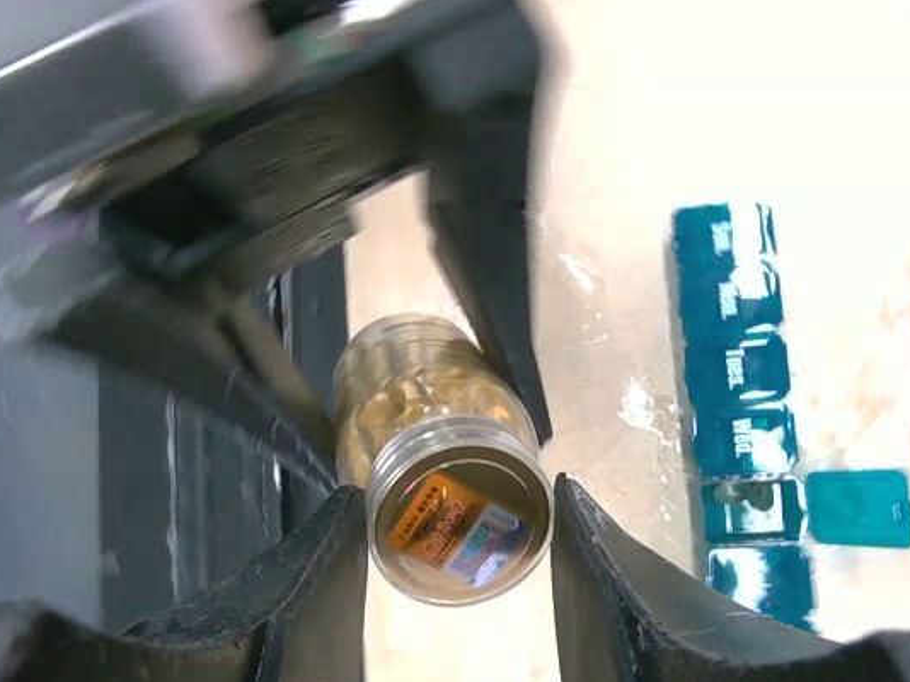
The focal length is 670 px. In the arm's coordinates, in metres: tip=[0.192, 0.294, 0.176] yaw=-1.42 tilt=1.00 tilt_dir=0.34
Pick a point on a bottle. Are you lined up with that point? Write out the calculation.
Bottle: at (437, 437)
Where the gripper would land if it went straight down: (460, 495)
Error right in the image: about 0.000 m
Error up in the image: about 0.012 m
Image right, in the arm's axes = (cos(yaw), sin(yaw)) = (cos(-1.42), sin(-1.42)) = (0.150, -0.989)
Image up, in the arm's axes = (-sin(yaw), cos(yaw)) = (0.989, 0.150)
Move = error right * image right + error up * image up = 0.000 * (0.150, -0.989) + 0.012 * (0.989, 0.150) = (0.012, 0.002) m
Goal = tip + move = (0.192, 0.294) + (0.012, 0.002) = (0.204, 0.296) m
Distance to move = sqrt(0.012^2 + 0.002^2) = 0.012 m
Lined up (within 0.02 m)? 0.012 < 0.02, so yes
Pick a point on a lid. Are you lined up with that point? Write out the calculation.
Lid: at (859, 507)
Where the gripper would land if it went straight down: (460, 495)
Error right in the image: about 0.114 m
Error up in the image: about -0.006 m
Image right, in the arm's axes = (cos(yaw), sin(yaw)) = (cos(-1.42), sin(-1.42)) = (0.150, -0.989)
Image up, in the arm's axes = (-sin(yaw), cos(yaw)) = (0.989, 0.150)
Move = error right * image right + error up * image up = 0.114 * (0.150, -0.989) + (-0.006) * (0.989, 0.150) = (0.011, -0.114) m
Goal = tip + move = (0.192, 0.294) + (0.011, -0.114) = (0.203, 0.180) m
Distance to move = sqrt(0.011^2 + (-0.114)^2) = 0.115 m
Lined up (within 0.02 m)? 0.115 >= 0.02, so no
